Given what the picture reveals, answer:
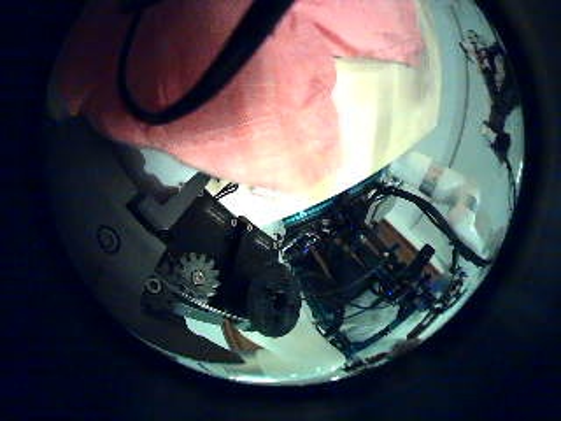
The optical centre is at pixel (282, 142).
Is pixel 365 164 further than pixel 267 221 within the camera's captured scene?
Yes

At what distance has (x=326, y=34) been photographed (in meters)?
0.11

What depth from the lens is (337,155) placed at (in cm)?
17.3

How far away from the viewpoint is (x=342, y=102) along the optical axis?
14.5cm

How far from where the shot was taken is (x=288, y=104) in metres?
0.12

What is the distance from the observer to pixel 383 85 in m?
0.16

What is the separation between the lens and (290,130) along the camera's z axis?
135mm

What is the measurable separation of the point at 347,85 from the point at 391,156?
22.5 centimetres

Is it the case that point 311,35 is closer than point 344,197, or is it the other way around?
point 311,35

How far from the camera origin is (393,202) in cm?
100.6

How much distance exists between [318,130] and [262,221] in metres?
0.15

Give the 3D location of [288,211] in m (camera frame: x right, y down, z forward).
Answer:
(0.009, 0.103, 0.183)

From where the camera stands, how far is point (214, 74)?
0.09m

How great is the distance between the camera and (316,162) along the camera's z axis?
0.16 metres

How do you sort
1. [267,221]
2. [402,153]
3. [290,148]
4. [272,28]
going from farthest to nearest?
[402,153] > [267,221] > [290,148] > [272,28]

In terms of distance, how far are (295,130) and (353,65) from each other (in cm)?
10.5

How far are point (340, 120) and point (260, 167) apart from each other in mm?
110

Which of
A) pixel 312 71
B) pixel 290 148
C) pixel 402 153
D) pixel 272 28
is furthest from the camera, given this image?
pixel 402 153

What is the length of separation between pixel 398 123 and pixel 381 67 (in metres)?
0.13

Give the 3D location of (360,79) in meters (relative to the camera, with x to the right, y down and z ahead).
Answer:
(0.097, -0.078, 0.142)

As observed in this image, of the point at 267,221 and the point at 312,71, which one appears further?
the point at 267,221

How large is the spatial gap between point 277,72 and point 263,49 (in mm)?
23

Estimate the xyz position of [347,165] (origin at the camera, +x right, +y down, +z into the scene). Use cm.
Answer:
(10.1, 3.7, 19.1)
